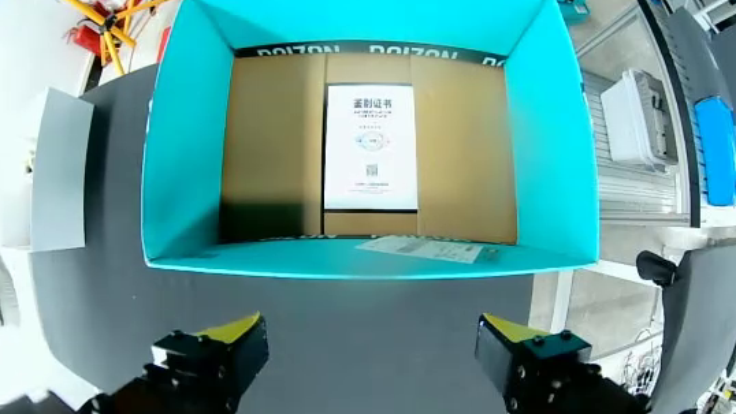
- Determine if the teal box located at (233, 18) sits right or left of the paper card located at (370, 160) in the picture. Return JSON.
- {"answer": "left"}
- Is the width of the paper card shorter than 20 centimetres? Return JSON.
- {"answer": true}
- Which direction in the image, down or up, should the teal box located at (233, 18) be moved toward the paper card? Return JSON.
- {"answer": "down"}
